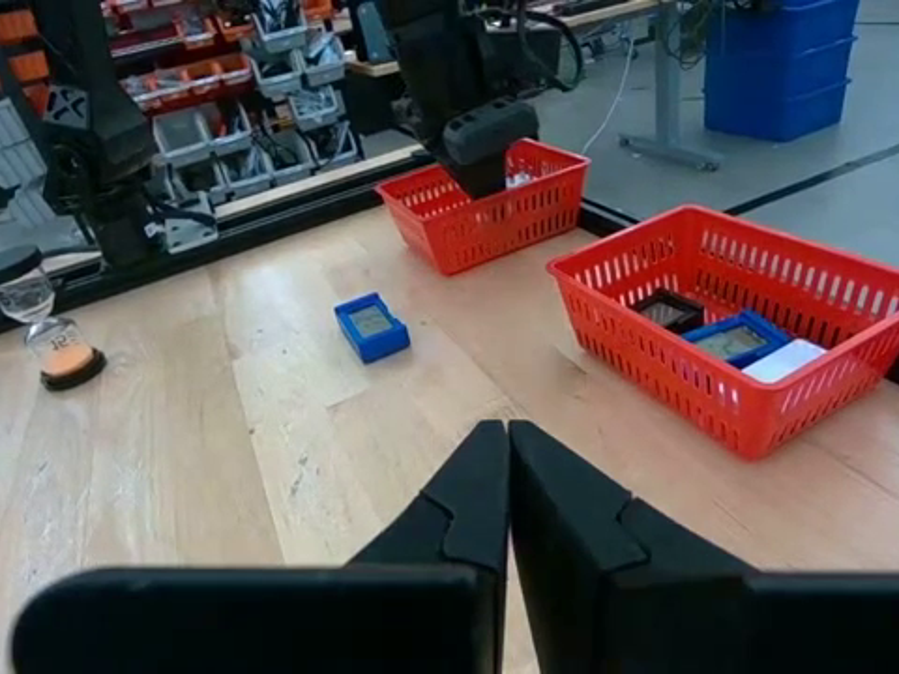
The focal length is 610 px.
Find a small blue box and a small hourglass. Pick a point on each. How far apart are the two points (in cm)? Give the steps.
Small blue box: at (377, 334), depth ≈ 40.0 cm
Small hourglass: at (6, 272), depth ≈ 40.7 cm
Offset in the image plane ≈ 25.6 cm
Depth offset = 40.7 - 40.0 = 0.7 cm
Straight-line distance = sqrt(offset in the image plane^2 + depth offset^2) = sqrt(25.6^2 + 0.7^2) = 25.6 cm
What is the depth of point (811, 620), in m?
0.035
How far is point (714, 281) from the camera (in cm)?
37.3
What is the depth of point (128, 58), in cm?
210.7
